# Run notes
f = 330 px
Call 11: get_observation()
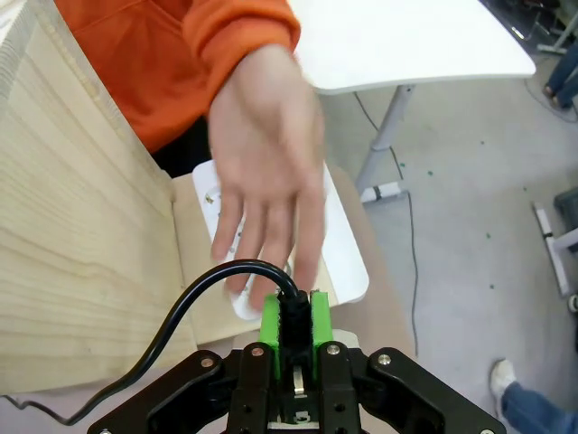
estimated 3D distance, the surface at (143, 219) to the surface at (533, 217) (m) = 1.81
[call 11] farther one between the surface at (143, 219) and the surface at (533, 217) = surface at (533, 217)
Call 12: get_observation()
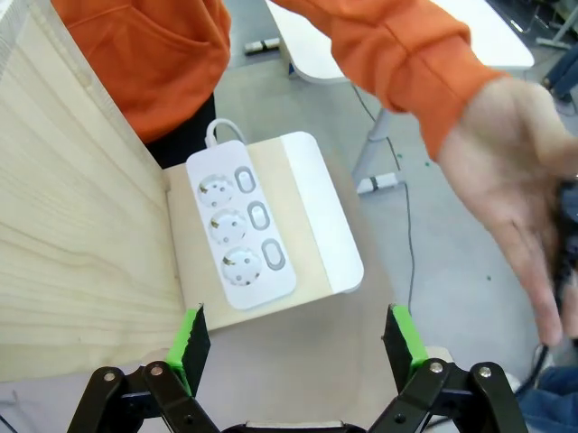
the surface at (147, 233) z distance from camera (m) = 0.27
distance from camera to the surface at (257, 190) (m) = 0.33
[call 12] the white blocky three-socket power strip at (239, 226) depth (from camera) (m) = 0.32
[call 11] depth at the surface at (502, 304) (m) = 1.24
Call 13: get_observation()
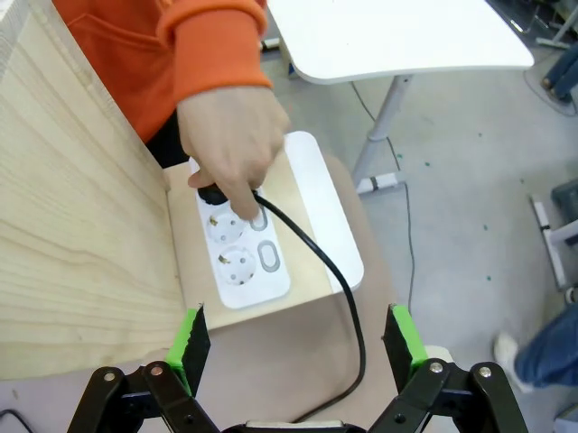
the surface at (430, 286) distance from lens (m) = 1.28
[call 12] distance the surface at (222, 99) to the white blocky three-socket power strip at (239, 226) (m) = 1.47
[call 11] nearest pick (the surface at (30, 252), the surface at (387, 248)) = surface at (30, 252)
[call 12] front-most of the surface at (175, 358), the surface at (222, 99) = surface at (175, 358)
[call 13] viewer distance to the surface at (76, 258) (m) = 0.15
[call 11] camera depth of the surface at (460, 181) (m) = 1.45
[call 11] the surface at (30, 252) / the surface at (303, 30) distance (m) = 0.61
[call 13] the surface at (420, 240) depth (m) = 1.34
